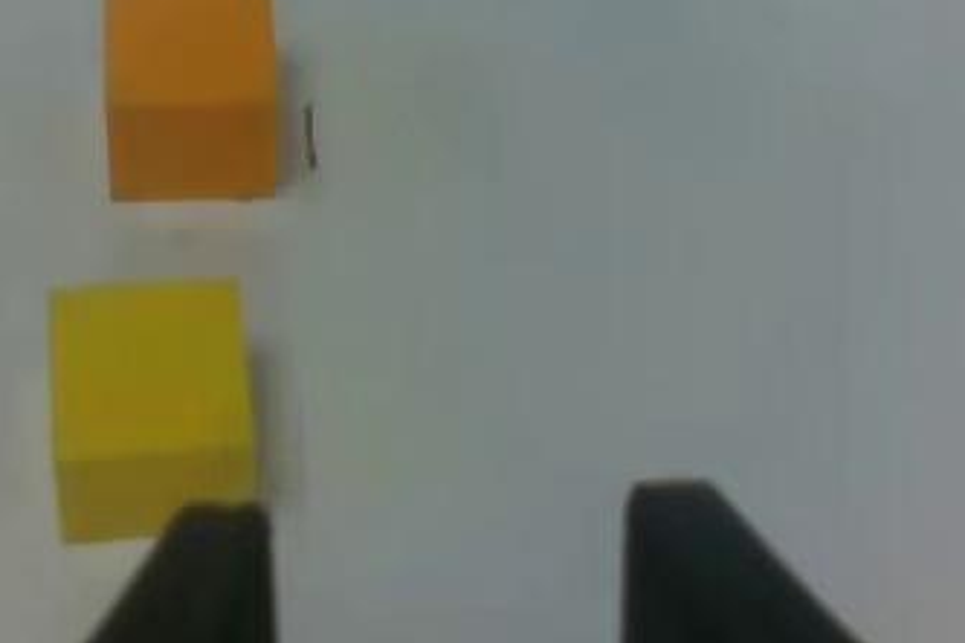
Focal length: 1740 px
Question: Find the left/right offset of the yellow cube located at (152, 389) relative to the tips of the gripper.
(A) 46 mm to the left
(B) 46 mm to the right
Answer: (A)

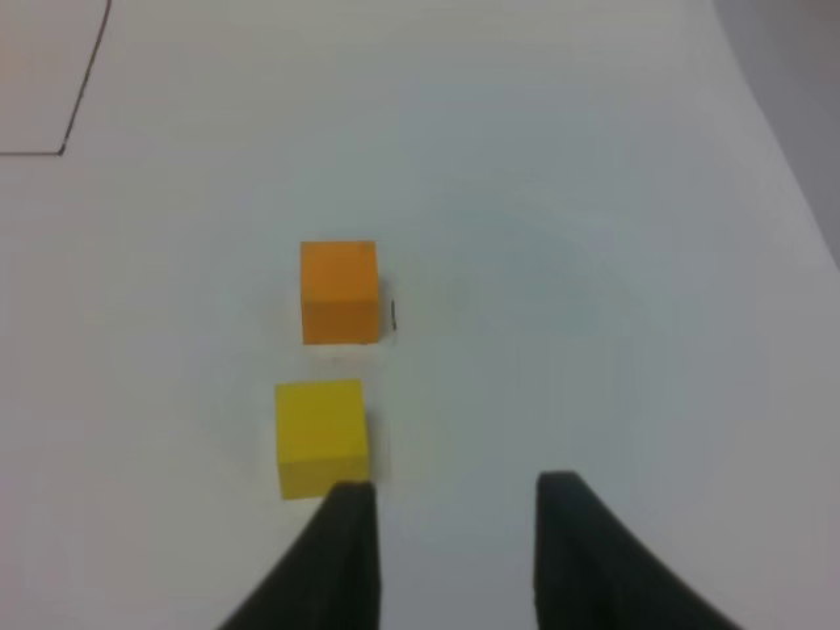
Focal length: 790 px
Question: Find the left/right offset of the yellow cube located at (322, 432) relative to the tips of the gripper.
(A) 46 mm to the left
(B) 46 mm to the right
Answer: (A)

